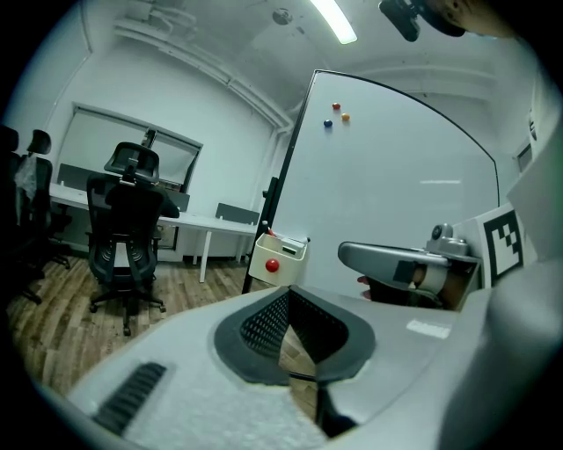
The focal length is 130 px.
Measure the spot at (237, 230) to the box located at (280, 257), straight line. 1.488 m
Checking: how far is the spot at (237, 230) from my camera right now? 1.653 m
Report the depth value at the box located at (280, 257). 0.292 m
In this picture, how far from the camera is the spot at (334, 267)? 0.363 m
